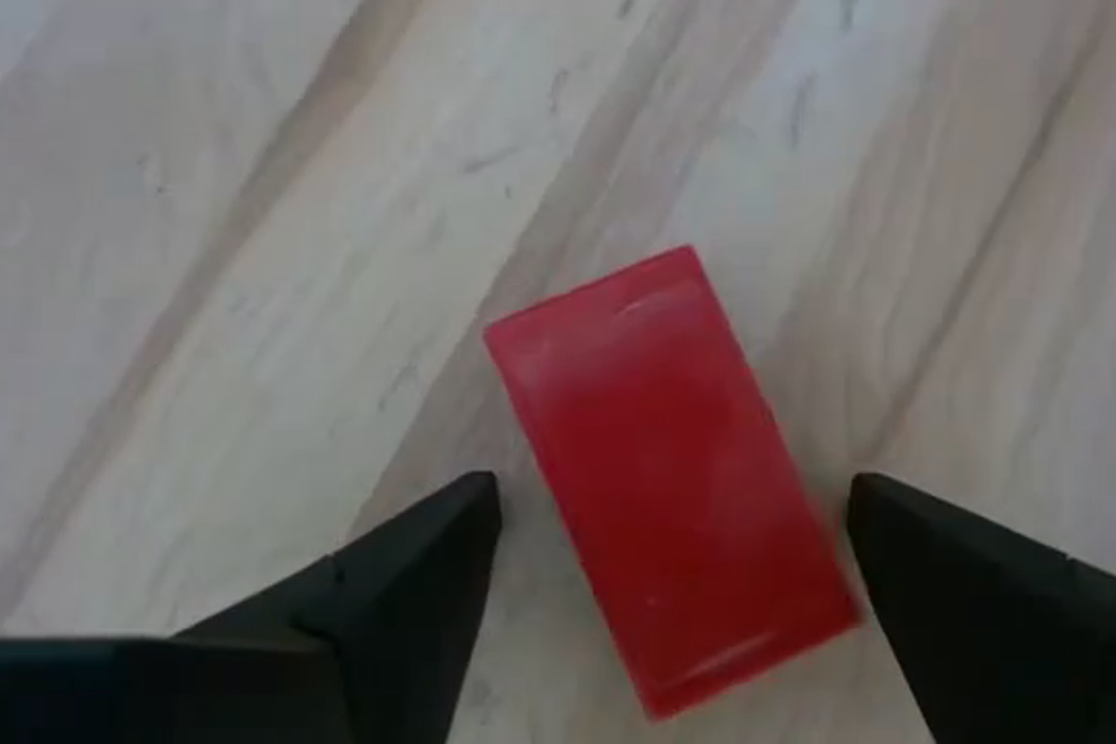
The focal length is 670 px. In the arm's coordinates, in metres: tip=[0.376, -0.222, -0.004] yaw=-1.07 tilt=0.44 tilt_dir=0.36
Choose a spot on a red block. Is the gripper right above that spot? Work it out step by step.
Red block: pixel (670, 476)
Going straight down, the gripper lands at: (670, 495)
Offset right in the picture ~ -0.002 m
Offset up in the picture ~ 0.005 m
Picture right, in the arm's axes = (cos(yaw), sin(yaw)) = (cos(-1.07), sin(-1.07)) = (0.480, -0.877)
Picture up, in the arm's axes = (-sin(yaw), cos(yaw)) = (0.877, 0.480)
Move = offset right * picture right + offset up * picture up = -0.002 * (0.480, -0.877) + 0.005 * (0.877, 0.480) = (0.003, 0.004) m
New position = tip + move = (0.376, -0.222) + (0.003, 0.004) = (0.379, -0.218) m
Length of the move = sqrt(0.003**2 + 0.004**2) = 0.005 m
Lined up (within 0.02 m)? 0.005 < 0.02, so yes
